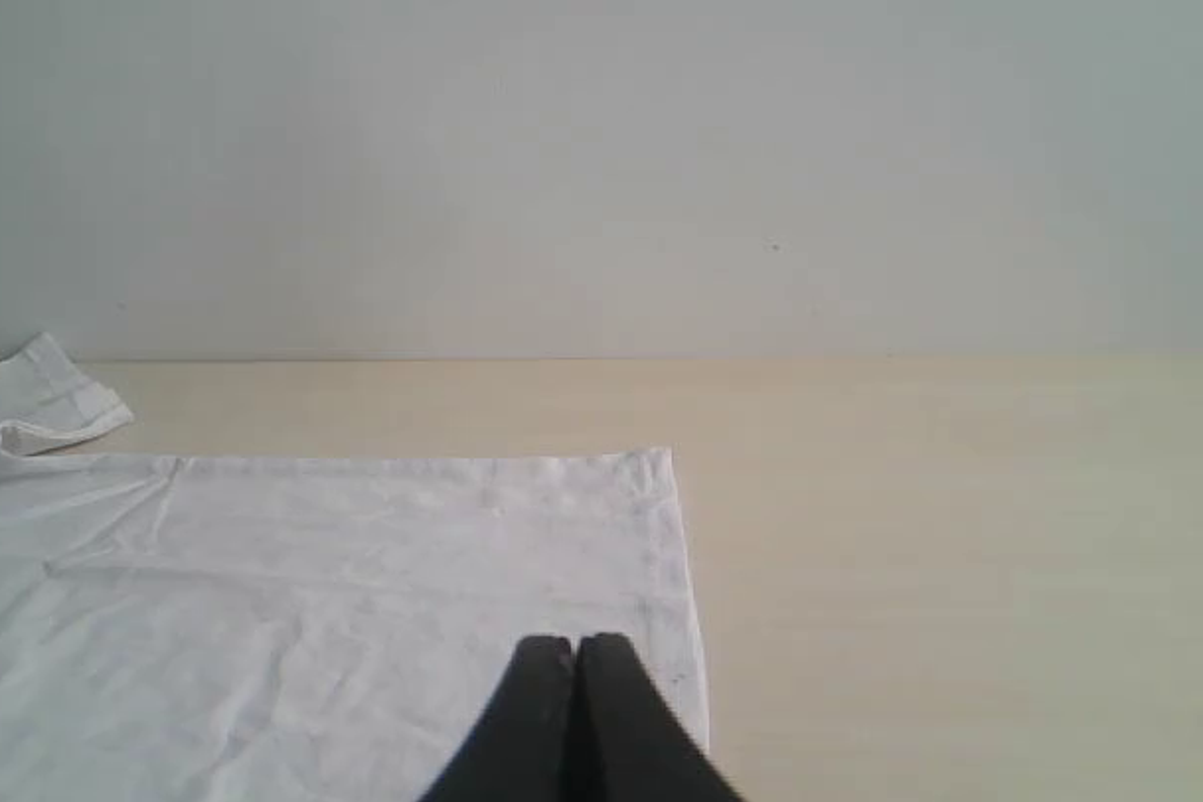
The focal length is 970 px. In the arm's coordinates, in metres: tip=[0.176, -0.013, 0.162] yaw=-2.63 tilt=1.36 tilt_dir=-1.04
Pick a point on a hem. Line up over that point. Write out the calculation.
Hem: pixel (682, 593)
Where the gripper would land: below the picture
Offset right in the picture: about 0.044 m
Offset up in the picture: about 0.255 m
Picture right, in the arm's axes = (cos(yaw), sin(yaw)) = (cos(-2.63), sin(-2.63)) = (-0.872, -0.490)
Picture up, in the arm's axes = (-sin(yaw), cos(yaw)) = (0.490, -0.872)
Move = offset right * picture right + offset up * picture up = 0.044 * (-0.872, -0.490) + 0.255 * (0.490, -0.872) = (0.087, -0.244) m
Target = tip + move = (0.176, -0.013) + (0.087, -0.244) = (0.263, -0.257) m
Distance to move = sqrt(0.087^2 + (-0.244)^2) = 0.259 m
Lined up before moving (within 0.02 m)? 0.259 >= 0.02, so no
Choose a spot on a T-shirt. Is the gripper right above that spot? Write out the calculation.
T-shirt: pixel (293, 633)
Where the gripper would land: below the picture
Offset right in the picture: about -0.129 m
Offset up in the picture: about 0.233 m
Picture right, in the arm's axes = (cos(yaw), sin(yaw)) = (cos(-2.63), sin(-2.63)) = (-0.872, -0.490)
Picture up, in the arm's axes = (-sin(yaw), cos(yaw)) = (0.490, -0.872)
Move = offset right * picture right + offset up * picture up = -0.129 * (-0.872, -0.490) + 0.233 * (0.490, -0.872) = (0.227, -0.140) m
Target = tip + move = (0.176, -0.013) + (0.227, -0.140) = (0.403, -0.153) m
Distance to move = sqrt(0.227^2 + (-0.140)^2) = 0.267 m
Lined up (within 0.02 m)? 0.267 >= 0.02, so no
